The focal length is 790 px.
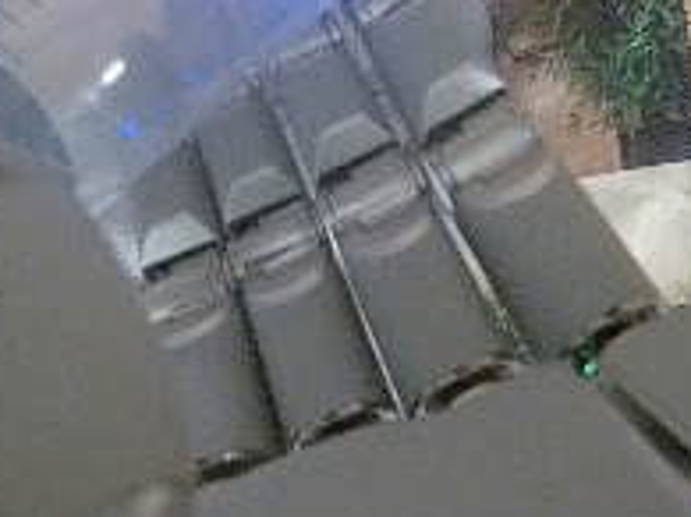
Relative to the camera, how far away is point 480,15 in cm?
50.8

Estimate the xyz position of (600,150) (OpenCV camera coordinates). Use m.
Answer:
(0.148, -0.058, 0.462)

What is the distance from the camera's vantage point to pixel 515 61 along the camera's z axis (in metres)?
0.489

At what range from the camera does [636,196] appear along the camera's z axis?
455mm

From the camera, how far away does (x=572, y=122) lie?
18.47 inches

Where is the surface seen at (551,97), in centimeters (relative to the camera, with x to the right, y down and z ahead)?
(12.3, -8.9, 47.6)

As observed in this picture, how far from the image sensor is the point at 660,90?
17.74 inches

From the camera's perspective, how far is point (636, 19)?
1.503 ft

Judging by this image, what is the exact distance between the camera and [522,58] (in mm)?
487

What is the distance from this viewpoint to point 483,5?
507 millimetres

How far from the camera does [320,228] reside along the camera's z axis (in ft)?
0.384
